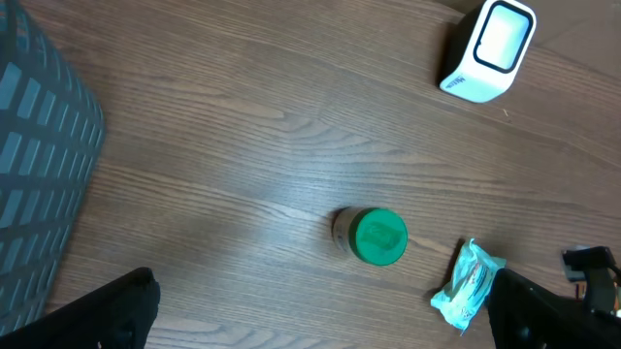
What lateral offset do the fingertips have to make up to be aligned with the dark ribbed bin @ [52, 132]? Measure in m.
Left 0.209 m.
Report the distance the dark ribbed bin @ [52, 132] lies ahead of the fingertips along the gripper's heading. Measure in m.
0.170 m.
